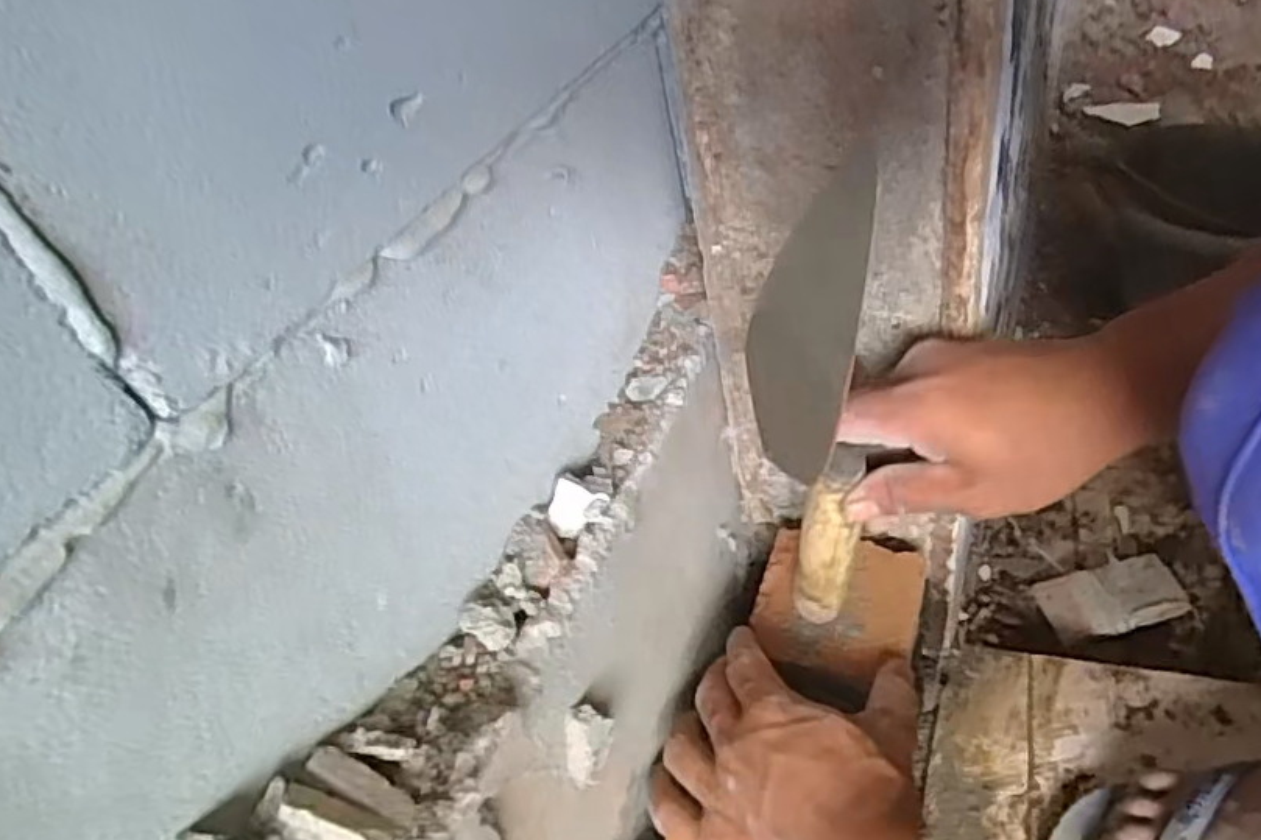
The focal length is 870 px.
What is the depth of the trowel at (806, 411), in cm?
38.1
